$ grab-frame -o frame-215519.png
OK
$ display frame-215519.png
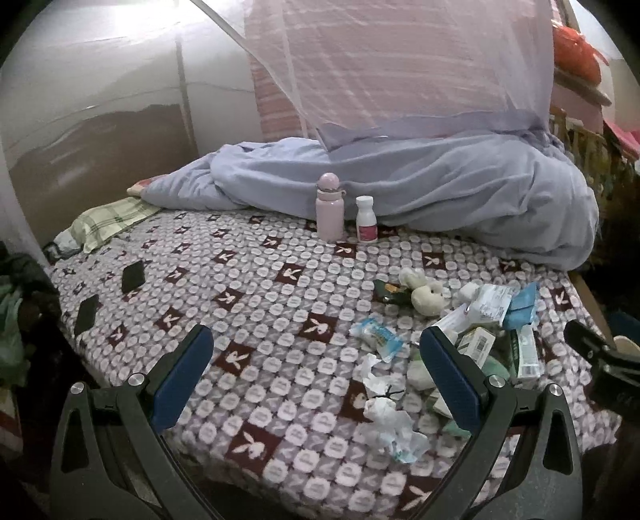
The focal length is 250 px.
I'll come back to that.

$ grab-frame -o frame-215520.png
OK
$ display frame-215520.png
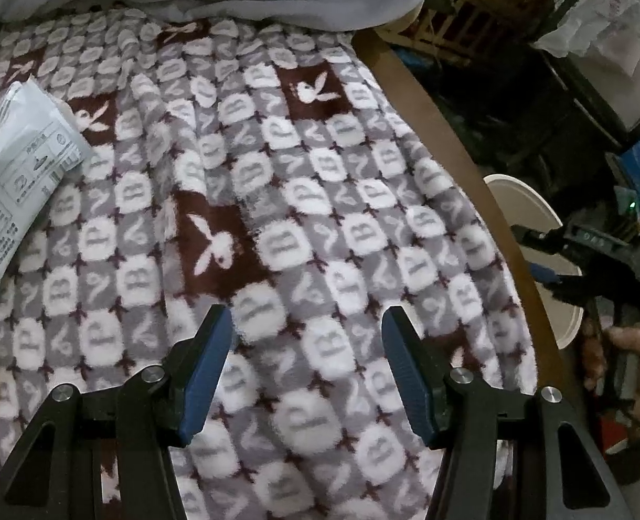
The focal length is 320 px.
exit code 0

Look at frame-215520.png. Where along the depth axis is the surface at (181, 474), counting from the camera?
The camera is 11.0cm from the surface at (181, 474).
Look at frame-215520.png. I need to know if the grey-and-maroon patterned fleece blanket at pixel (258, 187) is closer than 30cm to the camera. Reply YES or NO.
YES
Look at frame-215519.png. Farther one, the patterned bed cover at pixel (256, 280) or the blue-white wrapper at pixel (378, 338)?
The patterned bed cover is the more distant one.
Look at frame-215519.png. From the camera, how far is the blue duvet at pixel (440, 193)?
Looks like 45.1cm.
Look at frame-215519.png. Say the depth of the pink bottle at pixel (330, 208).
Its depth is about 56.4cm.
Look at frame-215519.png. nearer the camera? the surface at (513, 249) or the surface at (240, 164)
The surface at (513, 249) is closer.
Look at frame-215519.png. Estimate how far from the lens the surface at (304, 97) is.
Around 46.0cm.
